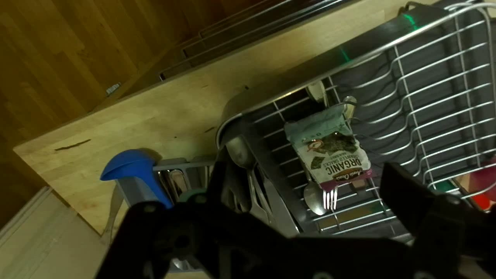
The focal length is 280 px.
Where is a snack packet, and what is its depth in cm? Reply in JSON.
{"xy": [321, 138], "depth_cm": 39.6}
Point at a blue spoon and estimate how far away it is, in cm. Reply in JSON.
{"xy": [131, 164], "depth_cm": 47.6}
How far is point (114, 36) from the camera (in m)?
1.326
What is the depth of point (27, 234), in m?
1.652
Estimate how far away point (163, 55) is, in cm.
100.7
